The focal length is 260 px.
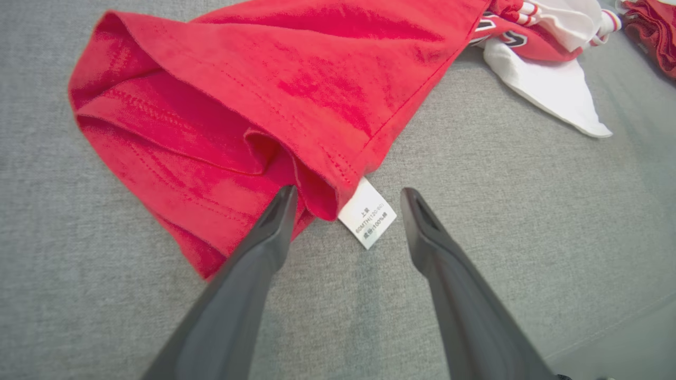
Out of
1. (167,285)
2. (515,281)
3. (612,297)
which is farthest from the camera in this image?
(612,297)

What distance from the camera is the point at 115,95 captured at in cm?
11.0

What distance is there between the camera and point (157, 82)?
119 mm

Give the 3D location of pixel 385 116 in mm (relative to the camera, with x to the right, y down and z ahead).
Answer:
(26, -35, 139)

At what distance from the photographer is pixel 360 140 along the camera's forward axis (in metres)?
0.13

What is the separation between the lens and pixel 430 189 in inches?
5.90

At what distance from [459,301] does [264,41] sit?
13.4 centimetres

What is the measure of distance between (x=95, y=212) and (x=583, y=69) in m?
0.40

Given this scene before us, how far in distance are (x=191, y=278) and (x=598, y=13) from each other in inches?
13.81

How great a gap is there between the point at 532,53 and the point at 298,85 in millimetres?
200

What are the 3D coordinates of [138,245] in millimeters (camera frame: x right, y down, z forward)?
(-83, 27, 105)

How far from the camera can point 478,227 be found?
152 millimetres

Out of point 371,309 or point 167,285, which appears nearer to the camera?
point 167,285

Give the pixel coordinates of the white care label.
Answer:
(366, 214)

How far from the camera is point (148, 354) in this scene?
3.81 inches

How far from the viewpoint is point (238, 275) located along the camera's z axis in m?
0.07

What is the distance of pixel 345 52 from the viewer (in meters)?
0.13

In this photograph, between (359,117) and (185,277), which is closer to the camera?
(185,277)
